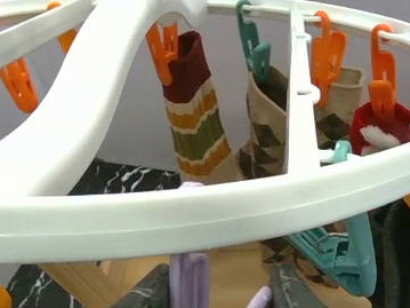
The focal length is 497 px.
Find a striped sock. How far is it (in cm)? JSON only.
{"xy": [201, 119], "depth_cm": 46.0}
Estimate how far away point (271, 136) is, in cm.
43.1
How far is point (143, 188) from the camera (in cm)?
83.7
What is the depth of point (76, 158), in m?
0.152
